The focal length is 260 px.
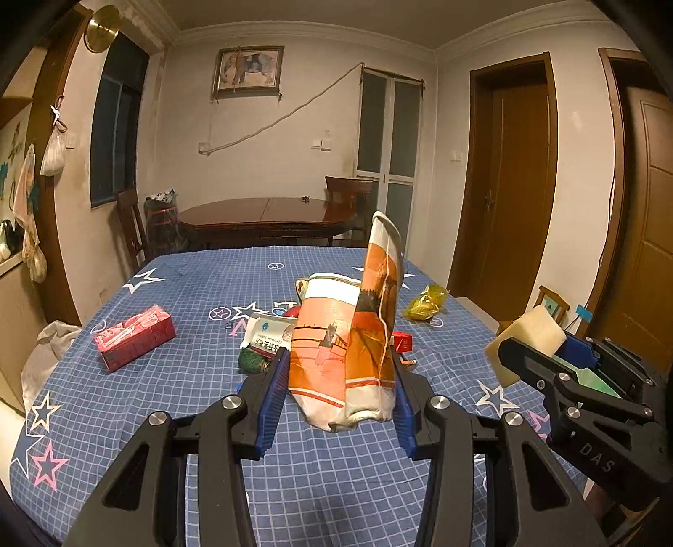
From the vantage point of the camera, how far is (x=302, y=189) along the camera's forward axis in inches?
83.67

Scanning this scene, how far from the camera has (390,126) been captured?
208.4cm

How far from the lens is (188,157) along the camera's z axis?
1.78 meters

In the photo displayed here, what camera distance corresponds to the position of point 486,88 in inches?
56.02

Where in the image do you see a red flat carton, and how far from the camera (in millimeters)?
[135,339], 275 millimeters

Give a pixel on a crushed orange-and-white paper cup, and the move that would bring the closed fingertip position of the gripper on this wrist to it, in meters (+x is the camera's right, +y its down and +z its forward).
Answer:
(349,337), offset (0.005, -0.018, -0.047)

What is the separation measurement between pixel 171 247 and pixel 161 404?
6.574 feet

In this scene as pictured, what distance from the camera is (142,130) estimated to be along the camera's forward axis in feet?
4.80

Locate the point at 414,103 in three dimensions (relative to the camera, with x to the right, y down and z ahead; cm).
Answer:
(76.8, -181.8, 199.7)

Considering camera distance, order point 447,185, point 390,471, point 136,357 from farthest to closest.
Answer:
1. point 447,185
2. point 136,357
3. point 390,471

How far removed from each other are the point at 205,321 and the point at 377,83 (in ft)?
8.31

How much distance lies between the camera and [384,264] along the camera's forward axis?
0.312 feet

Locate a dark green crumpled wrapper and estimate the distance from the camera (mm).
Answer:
(253, 362), 293 mm

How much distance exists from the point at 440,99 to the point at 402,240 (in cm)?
156.2

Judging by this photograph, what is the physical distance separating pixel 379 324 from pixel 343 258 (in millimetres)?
629

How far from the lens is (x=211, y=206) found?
158.1cm

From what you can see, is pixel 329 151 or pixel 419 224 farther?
pixel 419 224

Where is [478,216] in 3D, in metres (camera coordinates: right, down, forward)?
(1.205, -0.600, 1.905)

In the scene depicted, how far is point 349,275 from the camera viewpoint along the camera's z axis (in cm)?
60.9

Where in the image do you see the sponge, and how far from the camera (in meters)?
(526, 341), 0.114 meters

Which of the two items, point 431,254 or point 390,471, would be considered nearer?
point 390,471
